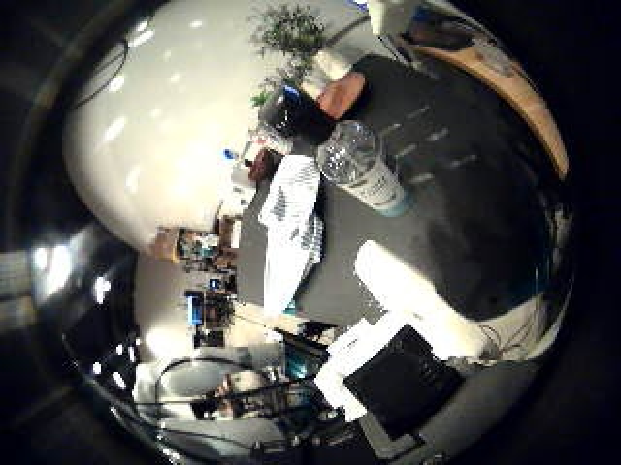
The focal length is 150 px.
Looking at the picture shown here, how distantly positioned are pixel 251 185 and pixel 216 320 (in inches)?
199.57

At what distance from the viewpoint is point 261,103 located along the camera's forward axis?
0.444m

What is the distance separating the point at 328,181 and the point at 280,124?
29.7 cm

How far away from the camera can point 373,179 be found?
0.133 metres

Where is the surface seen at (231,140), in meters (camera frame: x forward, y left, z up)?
(0.824, 0.520, 0.607)

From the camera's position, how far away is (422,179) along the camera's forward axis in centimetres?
18.7

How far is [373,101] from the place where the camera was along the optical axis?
0.288 meters

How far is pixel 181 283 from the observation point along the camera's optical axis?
3.983m

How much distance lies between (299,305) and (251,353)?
0.326 metres

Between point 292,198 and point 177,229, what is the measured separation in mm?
2652

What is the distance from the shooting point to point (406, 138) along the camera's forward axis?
0.701ft

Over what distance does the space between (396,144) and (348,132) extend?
0.196 metres

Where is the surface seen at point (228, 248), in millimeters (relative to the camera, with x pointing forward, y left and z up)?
(1522, 911, -216)

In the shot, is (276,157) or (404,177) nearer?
(404,177)

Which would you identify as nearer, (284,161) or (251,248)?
(284,161)

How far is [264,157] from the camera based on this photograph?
615 mm

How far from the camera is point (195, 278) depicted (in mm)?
4365

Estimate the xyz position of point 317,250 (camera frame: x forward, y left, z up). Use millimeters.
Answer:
(315, -18, -46)

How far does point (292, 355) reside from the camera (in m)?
0.429

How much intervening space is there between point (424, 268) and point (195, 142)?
1325mm

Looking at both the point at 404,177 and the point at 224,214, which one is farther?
the point at 224,214

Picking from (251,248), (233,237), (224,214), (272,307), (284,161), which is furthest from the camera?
(224,214)

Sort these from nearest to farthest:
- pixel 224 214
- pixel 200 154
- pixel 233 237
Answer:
pixel 200 154 → pixel 233 237 → pixel 224 214
